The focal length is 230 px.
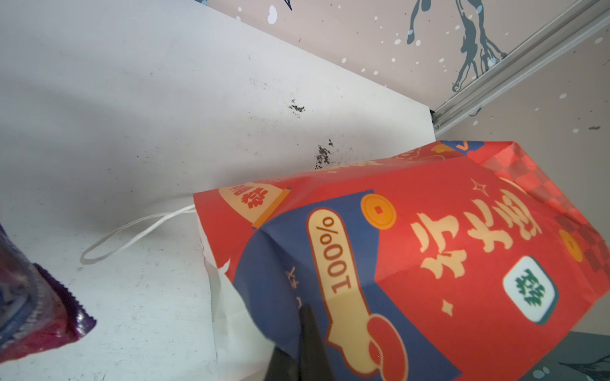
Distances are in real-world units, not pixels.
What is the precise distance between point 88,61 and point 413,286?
0.409 meters

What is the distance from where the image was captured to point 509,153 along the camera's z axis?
0.177 m

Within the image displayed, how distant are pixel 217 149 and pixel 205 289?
6.41 inches

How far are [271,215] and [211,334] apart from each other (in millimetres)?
193

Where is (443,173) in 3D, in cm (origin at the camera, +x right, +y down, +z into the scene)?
(8.8, -1.0, 14.8)

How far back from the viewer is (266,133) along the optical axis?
13.53 inches

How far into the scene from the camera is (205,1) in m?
0.389

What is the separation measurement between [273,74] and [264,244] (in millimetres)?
361

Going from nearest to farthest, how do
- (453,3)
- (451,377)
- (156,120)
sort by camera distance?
(451,377), (156,120), (453,3)

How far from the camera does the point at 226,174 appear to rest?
29.8 cm

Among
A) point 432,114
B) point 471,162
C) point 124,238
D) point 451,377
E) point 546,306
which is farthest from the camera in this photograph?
point 432,114

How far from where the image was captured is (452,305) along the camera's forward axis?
106 mm

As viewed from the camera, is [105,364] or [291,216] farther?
[105,364]

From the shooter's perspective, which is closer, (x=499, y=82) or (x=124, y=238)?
(x=124, y=238)

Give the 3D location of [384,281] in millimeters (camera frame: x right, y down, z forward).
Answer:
(36, 38, 104)

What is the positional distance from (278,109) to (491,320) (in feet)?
1.125

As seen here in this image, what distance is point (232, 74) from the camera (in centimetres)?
35.6

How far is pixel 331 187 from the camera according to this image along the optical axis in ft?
0.405

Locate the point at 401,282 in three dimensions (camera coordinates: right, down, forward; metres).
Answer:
(0.043, 0.039, 0.105)

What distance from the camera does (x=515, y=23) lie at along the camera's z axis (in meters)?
0.401

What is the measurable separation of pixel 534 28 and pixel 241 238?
1.969ft

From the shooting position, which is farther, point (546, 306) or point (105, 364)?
point (105, 364)

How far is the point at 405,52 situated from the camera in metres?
0.461
